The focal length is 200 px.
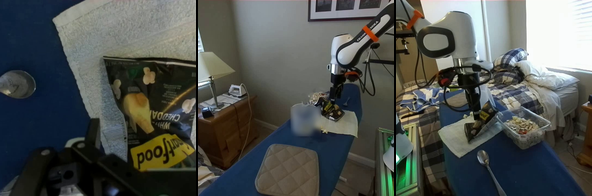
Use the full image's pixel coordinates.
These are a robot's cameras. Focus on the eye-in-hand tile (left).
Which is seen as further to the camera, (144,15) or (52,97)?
(52,97)

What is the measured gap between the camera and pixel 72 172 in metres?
0.117

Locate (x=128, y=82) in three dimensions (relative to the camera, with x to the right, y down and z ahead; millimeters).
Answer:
(31, -16, 205)

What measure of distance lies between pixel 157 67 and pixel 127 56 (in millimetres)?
41

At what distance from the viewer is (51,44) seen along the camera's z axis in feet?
0.760

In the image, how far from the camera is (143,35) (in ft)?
0.714

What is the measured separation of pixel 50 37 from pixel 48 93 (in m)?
0.064

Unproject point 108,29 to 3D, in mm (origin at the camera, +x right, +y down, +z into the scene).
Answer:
(11, -75, 219)

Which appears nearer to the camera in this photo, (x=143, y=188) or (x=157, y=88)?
(x=143, y=188)

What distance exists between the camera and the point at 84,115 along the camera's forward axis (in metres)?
0.251

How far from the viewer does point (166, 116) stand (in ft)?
0.661

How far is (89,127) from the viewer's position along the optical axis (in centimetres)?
13.9

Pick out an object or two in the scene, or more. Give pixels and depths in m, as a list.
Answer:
- black packet (159, 109): 0.201 m

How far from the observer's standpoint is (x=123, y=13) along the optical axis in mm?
213

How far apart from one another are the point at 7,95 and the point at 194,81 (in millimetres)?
210

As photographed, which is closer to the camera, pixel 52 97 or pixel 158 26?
pixel 158 26

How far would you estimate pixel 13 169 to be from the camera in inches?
11.15

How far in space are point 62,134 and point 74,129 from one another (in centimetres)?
1.7
